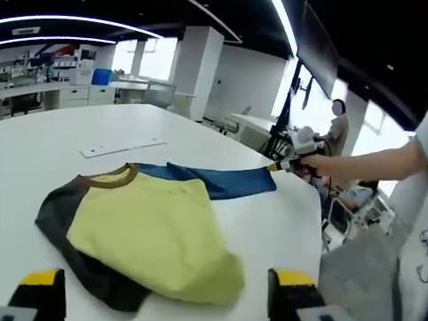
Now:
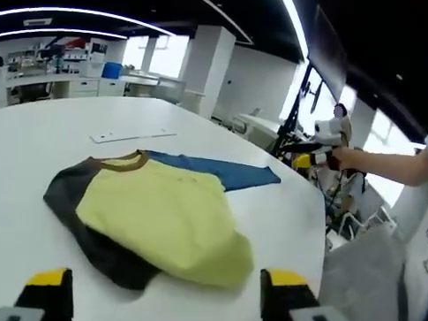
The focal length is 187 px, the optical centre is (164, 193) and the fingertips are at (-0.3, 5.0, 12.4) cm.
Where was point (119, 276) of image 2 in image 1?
[113, 299]
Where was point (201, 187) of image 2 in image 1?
[191, 198]
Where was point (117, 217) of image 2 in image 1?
[108, 238]
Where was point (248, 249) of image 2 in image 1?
[239, 268]
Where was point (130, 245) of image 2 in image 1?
[121, 268]
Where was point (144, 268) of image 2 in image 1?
[136, 290]
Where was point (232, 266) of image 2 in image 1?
[224, 284]
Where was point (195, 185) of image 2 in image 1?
[184, 197]
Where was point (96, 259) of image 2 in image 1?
[90, 285]
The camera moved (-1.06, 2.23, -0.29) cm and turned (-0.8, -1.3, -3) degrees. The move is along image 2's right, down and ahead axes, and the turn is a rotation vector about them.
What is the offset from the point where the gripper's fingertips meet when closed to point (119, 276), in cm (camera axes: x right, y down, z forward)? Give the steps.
In image 1: (113, 299)
Lens distortion: too large to triangulate
Depth ≈ 17.1 cm
Right of the camera ≈ -4.5 cm
Down from the camera ≈ 8.3 cm
From the fingertips = (right, down, depth) - fingertips = (-4.5, 8.3, 17.1) - (-0.3, 5.0, 12.4) = (-4.2, 3.3, 4.7) cm
Between the fingers? no
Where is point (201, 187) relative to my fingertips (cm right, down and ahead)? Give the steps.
In image 1: (191, 198)
Lens distortion: too large to triangulate
Depth ≈ 34.9 cm
Right of the camera ≈ 7.0 cm
Down from the camera ≈ -1.3 cm
From the fingertips = (right, down, depth) - fingertips = (7.0, -1.3, 34.9) - (-0.3, 5.0, 12.4) = (7.3, -6.3, 22.5) cm
Between the fingers? no
